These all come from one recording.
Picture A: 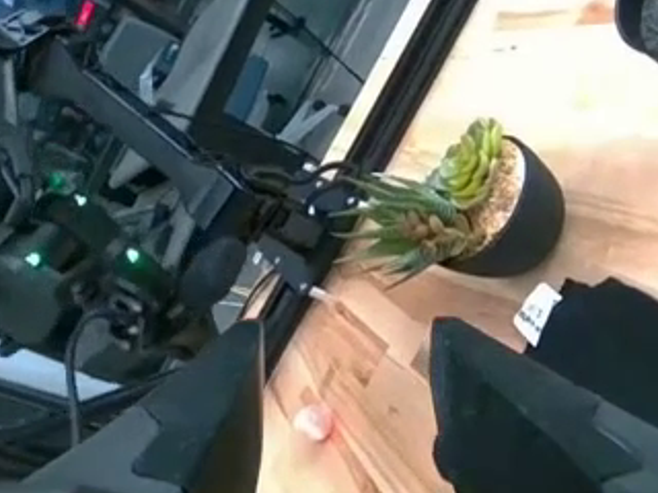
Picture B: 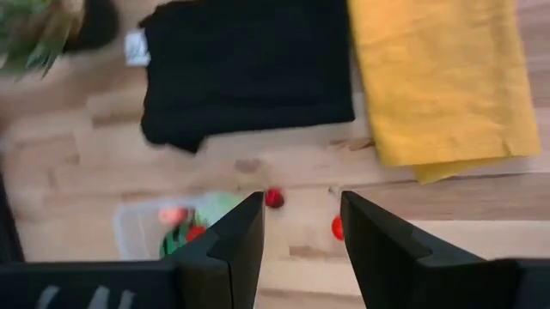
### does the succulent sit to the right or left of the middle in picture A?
Right.

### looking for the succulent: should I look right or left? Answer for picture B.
Left.

